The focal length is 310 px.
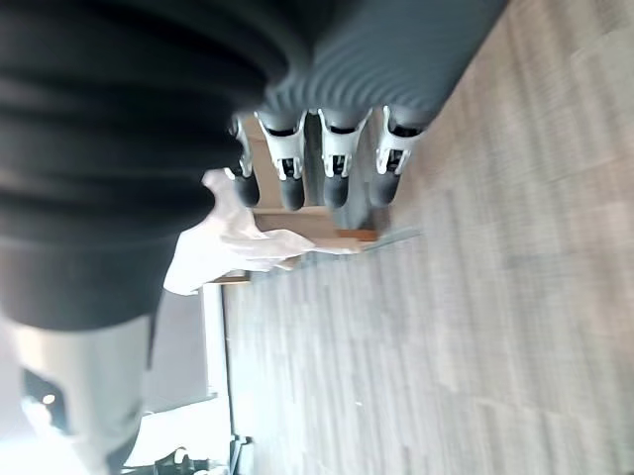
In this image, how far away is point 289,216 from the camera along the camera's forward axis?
787mm

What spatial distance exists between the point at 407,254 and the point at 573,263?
1.172ft

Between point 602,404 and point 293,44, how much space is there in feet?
2.45

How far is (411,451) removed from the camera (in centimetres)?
85.2

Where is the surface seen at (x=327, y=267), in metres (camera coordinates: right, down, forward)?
(0.094, 0.055, 1.161)

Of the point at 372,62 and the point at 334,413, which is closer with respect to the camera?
the point at 372,62

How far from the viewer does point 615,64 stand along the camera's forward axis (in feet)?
1.63

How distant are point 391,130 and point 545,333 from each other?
0.66m

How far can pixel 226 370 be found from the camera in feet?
6.91

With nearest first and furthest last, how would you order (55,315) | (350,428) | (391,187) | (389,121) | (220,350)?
(55,315)
(389,121)
(391,187)
(350,428)
(220,350)

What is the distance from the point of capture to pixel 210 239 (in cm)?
69.9

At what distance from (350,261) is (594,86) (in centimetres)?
70.1

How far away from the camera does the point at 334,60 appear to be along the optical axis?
7.3 cm

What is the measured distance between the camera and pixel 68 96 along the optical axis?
1.82 inches

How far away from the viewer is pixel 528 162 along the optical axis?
612 millimetres

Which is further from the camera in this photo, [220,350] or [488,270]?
[220,350]

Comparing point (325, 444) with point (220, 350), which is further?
point (220, 350)

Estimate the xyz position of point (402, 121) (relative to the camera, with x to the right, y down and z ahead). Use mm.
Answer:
(37, -48, 115)

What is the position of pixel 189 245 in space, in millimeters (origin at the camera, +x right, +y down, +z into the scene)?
(-256, -16, 713)

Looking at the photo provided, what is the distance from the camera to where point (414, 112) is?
10.4 centimetres

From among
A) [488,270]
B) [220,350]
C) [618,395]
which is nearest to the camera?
[618,395]

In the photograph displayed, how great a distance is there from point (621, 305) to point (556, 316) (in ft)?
0.32

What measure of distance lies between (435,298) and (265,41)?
821 millimetres
